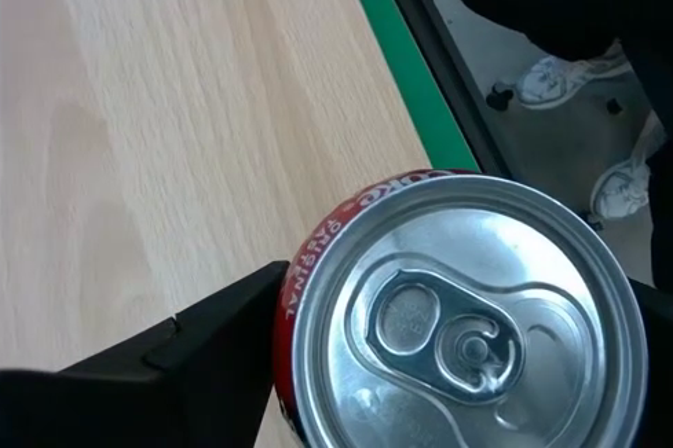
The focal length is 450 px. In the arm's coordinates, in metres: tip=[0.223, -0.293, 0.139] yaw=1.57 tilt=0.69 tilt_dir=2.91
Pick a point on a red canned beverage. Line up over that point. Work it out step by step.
Red canned beverage: at (463, 316)
Where the gripper would land: (431, 283)
Error right in the image ~ -0.002 m
Error up in the image ~ -0.010 m
Image right, in the arm's axes = (cos(yaw), sin(yaw)) = (cos(1.57), sin(1.57)) = (0.001, 1.000)
Image up, in the arm's axes = (-sin(yaw), cos(yaw)) = (-1.000, 0.001)
Move = error right * image right + error up * image up = -0.002 * (0.001, 1.000) + (-0.010) * (-1.000, 0.001) = (0.010, -0.002) m
Goal = tip + move = (0.223, -0.293) + (0.010, -0.002) = (0.233, -0.295) m
Length of the move = sqrt(0.010**2 + (-0.002)**2) = 0.010 m
Lined up before the move (within 0.02 m)? 0.010 < 0.02, so yes
